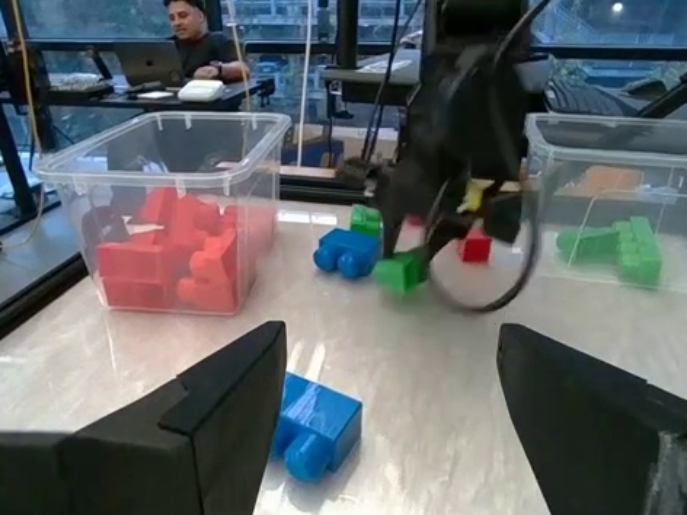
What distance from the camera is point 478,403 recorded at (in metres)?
0.365

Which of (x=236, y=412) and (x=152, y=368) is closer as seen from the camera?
(x=236, y=412)

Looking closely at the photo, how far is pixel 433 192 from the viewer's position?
0.384 metres

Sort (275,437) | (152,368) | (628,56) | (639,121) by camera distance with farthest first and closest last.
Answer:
(628,56)
(639,121)
(152,368)
(275,437)

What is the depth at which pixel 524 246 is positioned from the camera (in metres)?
0.600

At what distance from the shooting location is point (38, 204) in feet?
9.579

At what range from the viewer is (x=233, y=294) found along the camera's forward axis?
453 mm

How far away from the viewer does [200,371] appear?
7.8cm

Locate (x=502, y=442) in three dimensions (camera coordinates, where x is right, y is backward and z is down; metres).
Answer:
(0.112, -0.331, 0.131)

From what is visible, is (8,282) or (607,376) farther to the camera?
(8,282)

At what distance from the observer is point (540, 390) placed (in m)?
0.085

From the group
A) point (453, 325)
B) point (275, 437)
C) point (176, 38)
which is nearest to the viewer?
point (275, 437)

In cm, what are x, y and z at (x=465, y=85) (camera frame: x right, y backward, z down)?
(8.4, -32.7, -11.9)

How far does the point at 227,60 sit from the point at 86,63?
2.955 feet

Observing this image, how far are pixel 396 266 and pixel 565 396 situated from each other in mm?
401

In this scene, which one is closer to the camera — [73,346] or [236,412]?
[236,412]

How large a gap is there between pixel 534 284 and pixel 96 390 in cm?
44.3

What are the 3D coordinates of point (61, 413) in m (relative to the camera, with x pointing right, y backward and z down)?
(-0.213, -0.348, 0.118)

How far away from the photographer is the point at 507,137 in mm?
341

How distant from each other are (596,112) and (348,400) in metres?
0.728

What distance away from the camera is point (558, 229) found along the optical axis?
0.512 m

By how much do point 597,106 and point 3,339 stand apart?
95.6 cm

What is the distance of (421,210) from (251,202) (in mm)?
164
